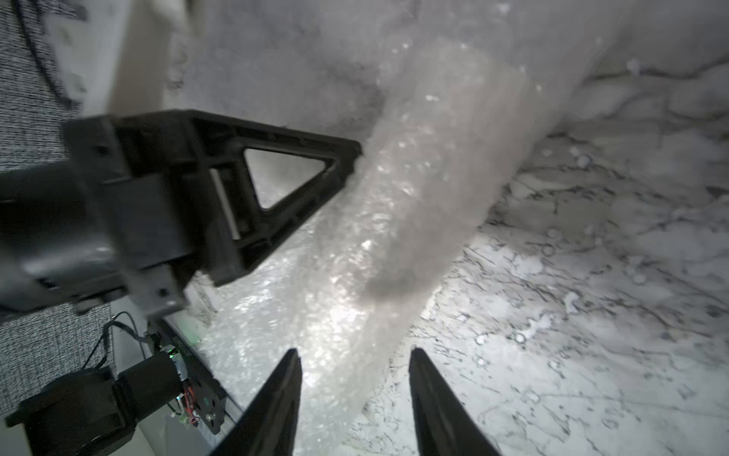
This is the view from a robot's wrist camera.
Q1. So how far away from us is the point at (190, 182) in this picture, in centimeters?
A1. Estimated at 9.7 cm.

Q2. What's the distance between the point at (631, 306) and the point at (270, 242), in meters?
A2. It comes to 0.165 m.

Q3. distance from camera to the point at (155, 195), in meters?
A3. Maybe 0.085 m.

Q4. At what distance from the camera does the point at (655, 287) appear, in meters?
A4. About 0.110 m from the camera.

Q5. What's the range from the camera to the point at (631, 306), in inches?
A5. Roughly 4.5 in from the viewpoint.

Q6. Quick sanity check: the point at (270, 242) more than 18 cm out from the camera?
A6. nope

